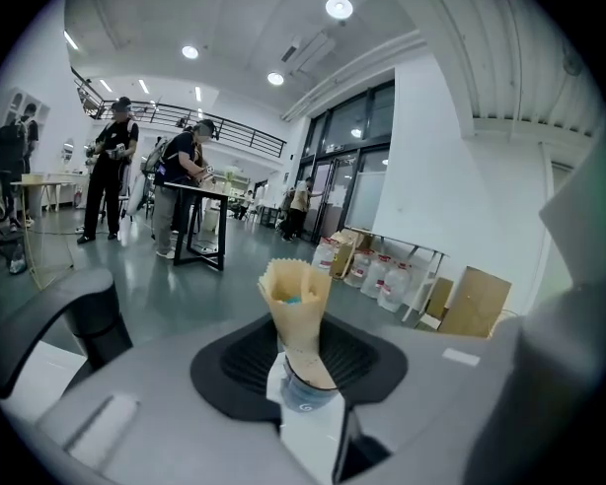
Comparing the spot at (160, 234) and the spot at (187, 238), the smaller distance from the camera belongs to the spot at (160, 234).
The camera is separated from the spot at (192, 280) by 1.03 m.
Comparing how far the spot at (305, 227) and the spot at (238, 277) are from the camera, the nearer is the spot at (238, 277).
